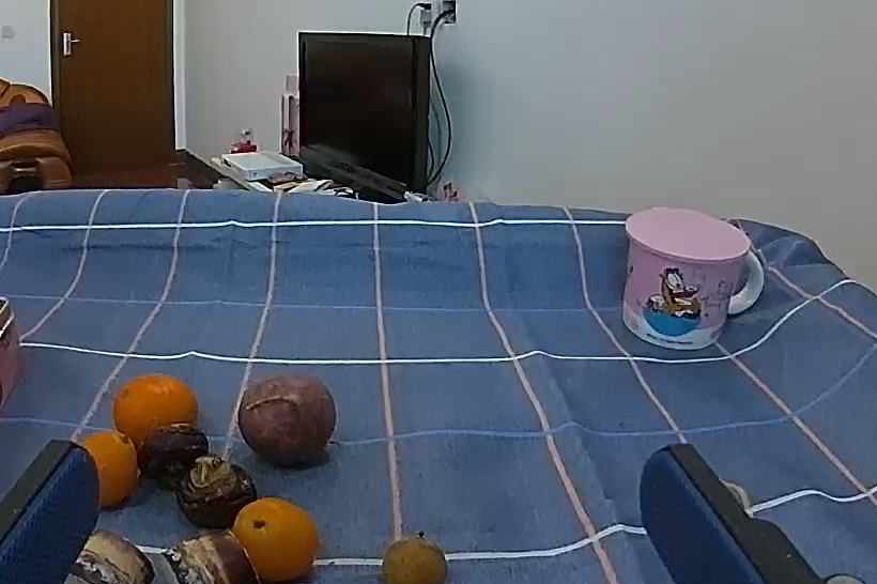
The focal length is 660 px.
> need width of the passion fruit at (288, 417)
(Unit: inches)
2.0 inches.
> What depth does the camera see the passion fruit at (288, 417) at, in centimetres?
31.0 centimetres.
